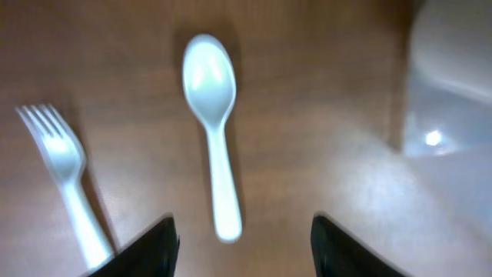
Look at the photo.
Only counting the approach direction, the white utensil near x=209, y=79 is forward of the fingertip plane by 10.1 cm.
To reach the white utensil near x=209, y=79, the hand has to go left.
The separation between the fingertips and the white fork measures 17.8 cm.
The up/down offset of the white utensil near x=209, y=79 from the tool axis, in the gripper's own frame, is 3.3 cm up.
